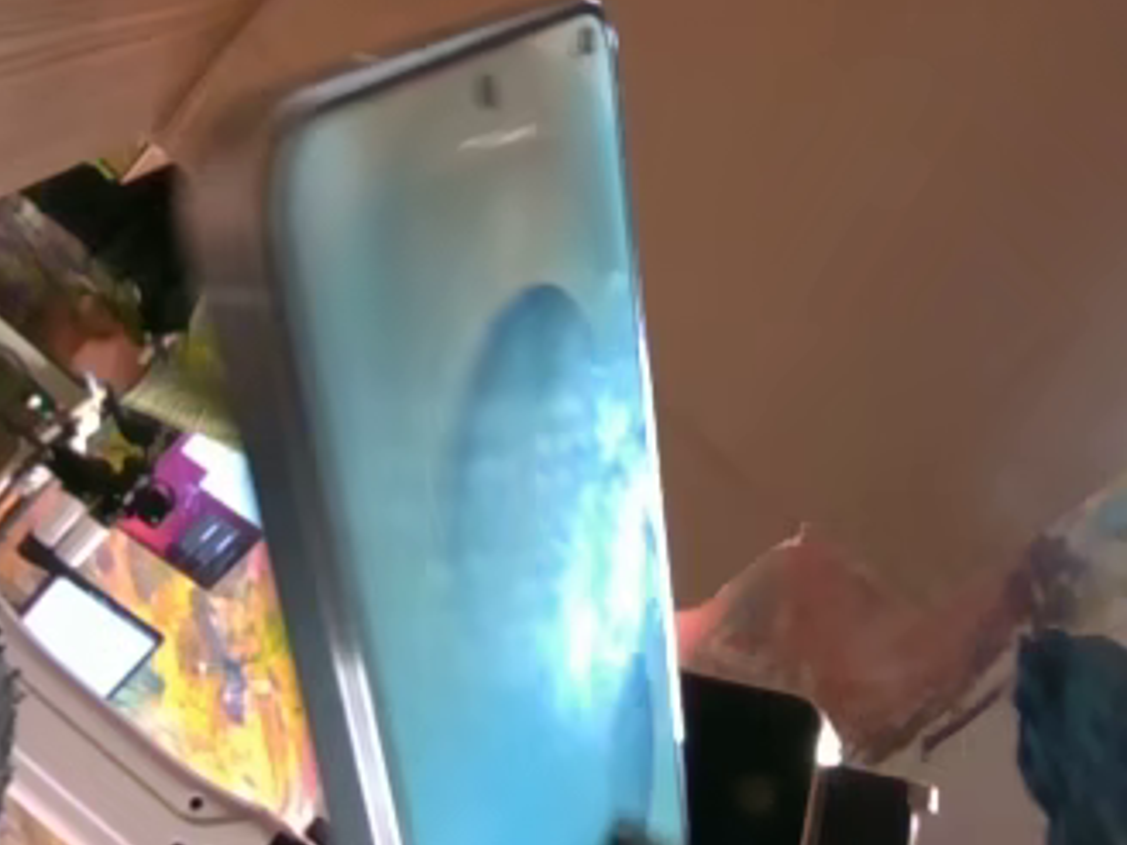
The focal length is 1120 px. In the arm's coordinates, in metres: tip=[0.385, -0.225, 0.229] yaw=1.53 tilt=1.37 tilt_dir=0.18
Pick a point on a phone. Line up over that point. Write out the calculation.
Phone: pixel (417, 235)
Going straight down, the gripper lands at: (345, 525)
Error right in the picture: about 0.020 m
Error up in the picture: about -0.019 m, after correcting for the viewing angle (in raw pixels, the point is above the landing spot)
Picture right, in the arm's axes = (cos(yaw), sin(yaw)) = (cos(1.53), sin(1.53)) = (0.041, 0.999)
Picture up, in the arm's axes = (-sin(yaw), cos(yaw)) = (-0.999, 0.041)
Move = error right * picture right + error up * picture up = 0.020 * (0.041, 0.999) + (-0.019) * (-0.999, 0.041) = (0.020, 0.019) m
Goal = tip + move = (0.385, -0.225) + (0.020, 0.019) = (0.405, -0.206) m
Length of the move = sqrt(0.020^2 + 0.019^2) = 0.028 m
Lined up before the move (within 0.02 m)? 0.028 >= 0.02, so no
